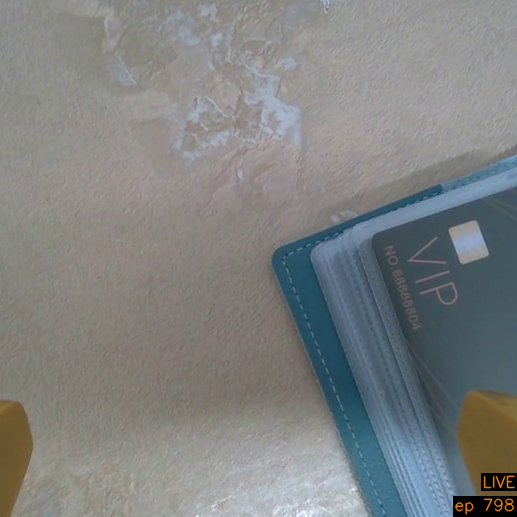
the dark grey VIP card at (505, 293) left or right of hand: right
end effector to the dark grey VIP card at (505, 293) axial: 0.04 m
